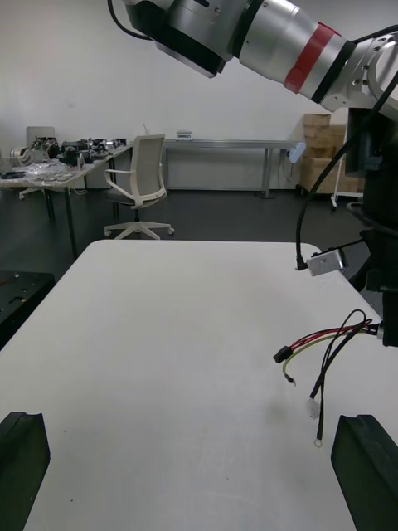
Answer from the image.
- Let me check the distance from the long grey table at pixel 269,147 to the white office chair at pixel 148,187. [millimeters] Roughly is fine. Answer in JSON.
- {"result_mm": 2682}
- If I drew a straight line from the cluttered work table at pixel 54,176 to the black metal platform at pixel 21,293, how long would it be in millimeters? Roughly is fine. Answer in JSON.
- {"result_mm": 898}
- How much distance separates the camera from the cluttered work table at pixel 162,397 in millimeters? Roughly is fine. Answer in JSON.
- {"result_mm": 473}
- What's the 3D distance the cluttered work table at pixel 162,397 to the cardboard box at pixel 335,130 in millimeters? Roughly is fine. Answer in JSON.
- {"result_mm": 5092}
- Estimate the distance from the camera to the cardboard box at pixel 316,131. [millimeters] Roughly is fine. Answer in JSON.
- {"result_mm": 4630}
